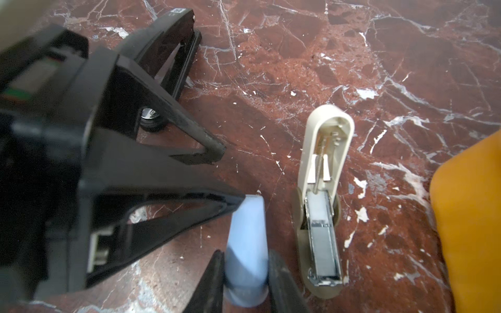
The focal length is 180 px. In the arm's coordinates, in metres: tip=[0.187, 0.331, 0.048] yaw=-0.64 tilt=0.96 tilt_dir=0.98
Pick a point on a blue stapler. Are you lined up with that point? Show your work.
Blue stapler: pixel (248, 225)
Spot straight below the gripper: (242, 258)
Gap right in the picture ≈ 0.004 m
Gap up in the picture ≈ 0.015 m
Picture right, in the arm's axes = (cos(yaw), sin(yaw)) = (cos(-0.64), sin(-0.64)) = (0.802, -0.597)
Picture up, in the arm's axes = (-sin(yaw), cos(yaw)) = (0.597, 0.802)
Move = gap right × picture right + gap up × picture up = 0.004 × (0.802, -0.597) + 0.015 × (0.597, 0.802) = (0.012, 0.010) m
New position = tip + move = (0.187, 0.331) + (0.012, 0.010) = (0.199, 0.341) m
Distance to move = √(0.012² + 0.010²) = 0.016 m
Lined up (within 0.02 m)? 0.016 < 0.02, so yes
